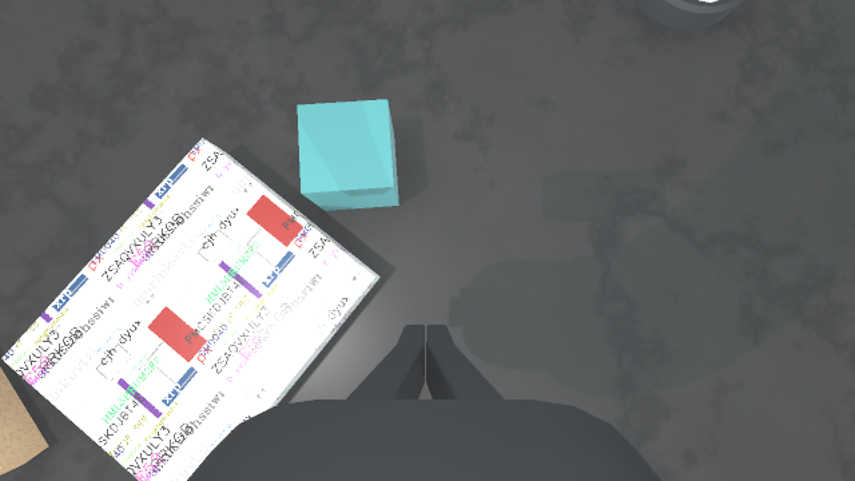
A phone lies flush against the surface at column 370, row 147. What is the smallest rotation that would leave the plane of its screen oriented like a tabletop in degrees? approx. 0 deg
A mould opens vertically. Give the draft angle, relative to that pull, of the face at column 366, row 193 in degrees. approx. 2 deg
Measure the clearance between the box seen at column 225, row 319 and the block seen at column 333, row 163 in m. approx. 0.012 m
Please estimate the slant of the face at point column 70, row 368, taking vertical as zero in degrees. approx. 90 deg
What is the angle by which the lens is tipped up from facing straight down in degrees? approx. 6 deg
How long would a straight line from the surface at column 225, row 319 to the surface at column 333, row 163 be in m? approx. 0.113 m
